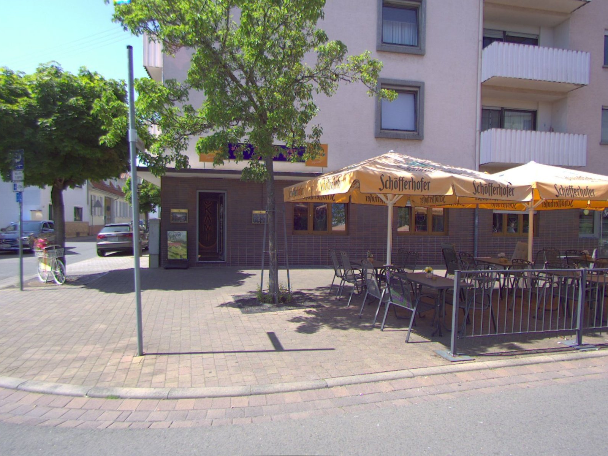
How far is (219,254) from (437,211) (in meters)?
8.04

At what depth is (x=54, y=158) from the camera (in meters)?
8.39

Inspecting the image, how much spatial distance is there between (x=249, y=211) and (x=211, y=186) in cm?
140

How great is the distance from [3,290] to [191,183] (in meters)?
5.40

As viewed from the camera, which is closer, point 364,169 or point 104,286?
point 364,169

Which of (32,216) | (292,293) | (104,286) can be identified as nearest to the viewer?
(292,293)

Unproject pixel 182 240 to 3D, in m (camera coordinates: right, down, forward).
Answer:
(-3.65, 0.35, 11.14)

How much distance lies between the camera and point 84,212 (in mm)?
33979

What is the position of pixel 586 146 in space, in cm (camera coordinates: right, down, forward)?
(1087, -303, 1471)

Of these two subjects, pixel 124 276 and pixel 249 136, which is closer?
pixel 249 136

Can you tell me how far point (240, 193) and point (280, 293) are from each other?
5.34m

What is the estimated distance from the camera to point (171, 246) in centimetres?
1116

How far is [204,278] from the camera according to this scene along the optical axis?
30.0 ft

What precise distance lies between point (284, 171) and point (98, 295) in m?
6.12

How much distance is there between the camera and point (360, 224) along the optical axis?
12.8 metres

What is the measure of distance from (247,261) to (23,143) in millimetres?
6496

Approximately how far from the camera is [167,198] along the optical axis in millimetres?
11433

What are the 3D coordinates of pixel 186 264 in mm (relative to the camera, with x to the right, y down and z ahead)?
(-3604, 1066, 11380)

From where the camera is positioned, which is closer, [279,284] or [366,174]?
[366,174]

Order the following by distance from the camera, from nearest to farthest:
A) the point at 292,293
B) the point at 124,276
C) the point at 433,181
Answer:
the point at 433,181 < the point at 292,293 < the point at 124,276

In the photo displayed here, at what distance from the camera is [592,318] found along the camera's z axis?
21.0ft

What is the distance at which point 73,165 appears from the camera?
8497mm

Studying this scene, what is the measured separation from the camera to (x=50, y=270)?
29.9ft
